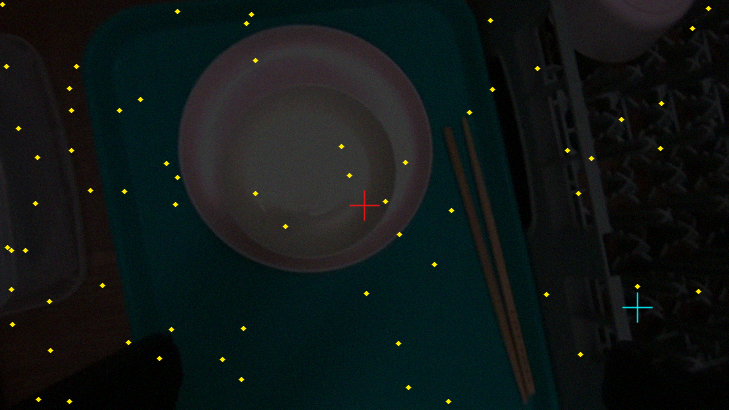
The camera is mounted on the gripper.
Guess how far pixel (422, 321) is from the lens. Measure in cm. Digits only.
36.1
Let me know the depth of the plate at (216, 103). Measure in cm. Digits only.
34.1
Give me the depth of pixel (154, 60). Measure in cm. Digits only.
34.4
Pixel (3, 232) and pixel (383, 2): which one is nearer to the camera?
pixel (3, 232)
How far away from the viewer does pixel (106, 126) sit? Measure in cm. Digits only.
33.0
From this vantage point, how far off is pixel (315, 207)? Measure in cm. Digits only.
34.9
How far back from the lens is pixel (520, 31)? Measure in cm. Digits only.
32.7
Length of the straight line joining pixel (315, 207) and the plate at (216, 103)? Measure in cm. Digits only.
10.7
